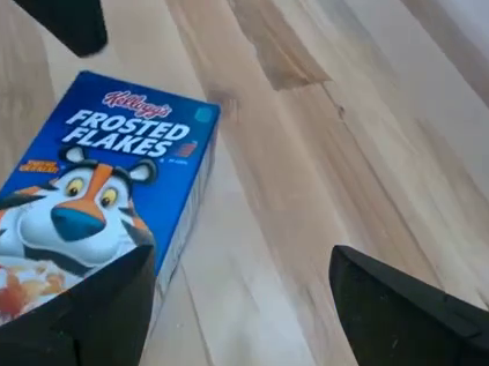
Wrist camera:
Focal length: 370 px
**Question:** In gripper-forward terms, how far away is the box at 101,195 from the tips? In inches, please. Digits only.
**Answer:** 1.4

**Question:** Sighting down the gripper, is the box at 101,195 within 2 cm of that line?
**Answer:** no

